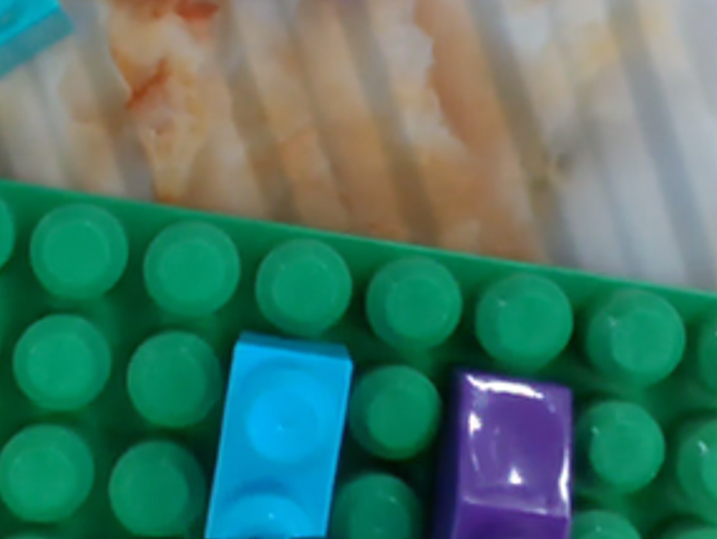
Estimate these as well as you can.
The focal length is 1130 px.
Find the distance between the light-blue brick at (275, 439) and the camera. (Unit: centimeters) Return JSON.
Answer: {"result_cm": 28.6}
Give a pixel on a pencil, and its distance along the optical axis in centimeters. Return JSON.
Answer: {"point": null, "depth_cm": null}
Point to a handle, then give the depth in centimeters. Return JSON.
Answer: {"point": null, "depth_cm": null}
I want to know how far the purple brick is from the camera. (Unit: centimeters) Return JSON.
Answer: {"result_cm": 30.7}
